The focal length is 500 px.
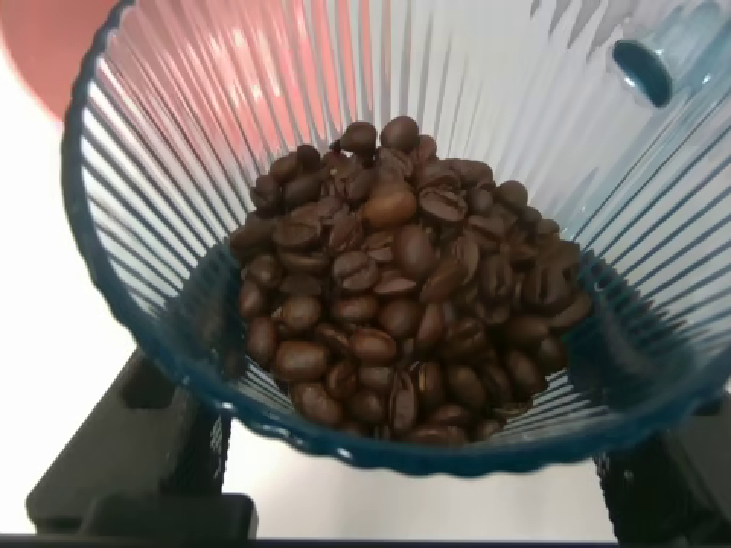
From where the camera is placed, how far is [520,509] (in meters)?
0.318

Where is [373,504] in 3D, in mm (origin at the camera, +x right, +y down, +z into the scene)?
(5, 136, 289)

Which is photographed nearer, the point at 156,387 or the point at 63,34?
the point at 156,387

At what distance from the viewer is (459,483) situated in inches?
12.14

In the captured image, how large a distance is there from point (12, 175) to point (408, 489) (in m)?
0.279

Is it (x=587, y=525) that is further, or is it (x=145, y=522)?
(x=587, y=525)

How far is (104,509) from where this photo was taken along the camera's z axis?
0.203 feet

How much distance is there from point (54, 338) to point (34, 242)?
0.165 feet

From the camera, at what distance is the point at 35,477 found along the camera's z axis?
0.792 ft

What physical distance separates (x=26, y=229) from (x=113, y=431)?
22.8cm

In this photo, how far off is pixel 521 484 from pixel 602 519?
70 millimetres

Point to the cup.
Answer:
(443, 229)

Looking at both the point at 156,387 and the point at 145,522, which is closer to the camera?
the point at 145,522

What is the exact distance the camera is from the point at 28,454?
241 millimetres

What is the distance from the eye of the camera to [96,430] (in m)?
0.074

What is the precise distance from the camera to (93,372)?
25.4cm

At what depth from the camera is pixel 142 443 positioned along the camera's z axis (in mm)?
73

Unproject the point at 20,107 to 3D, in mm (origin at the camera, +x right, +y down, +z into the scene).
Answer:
(-181, -87, 256)
